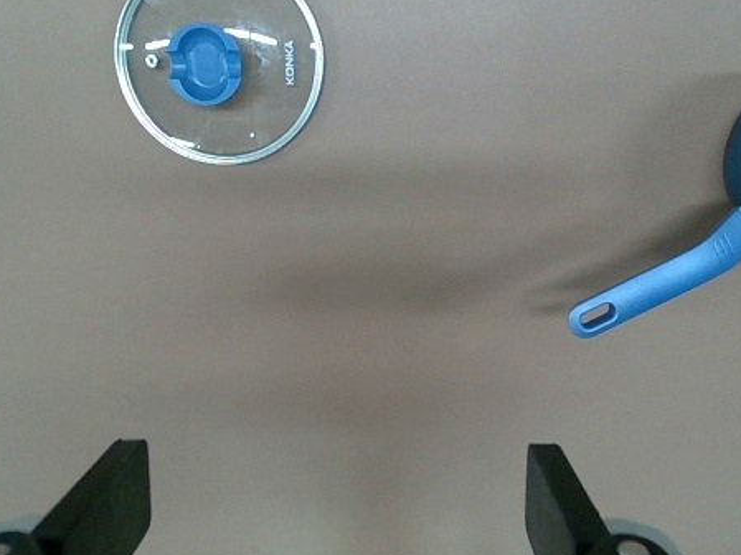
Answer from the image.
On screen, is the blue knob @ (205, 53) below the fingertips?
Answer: no
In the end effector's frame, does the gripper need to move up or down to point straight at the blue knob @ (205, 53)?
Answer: up
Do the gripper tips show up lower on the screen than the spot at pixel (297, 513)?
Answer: no
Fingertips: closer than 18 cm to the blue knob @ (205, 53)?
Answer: no
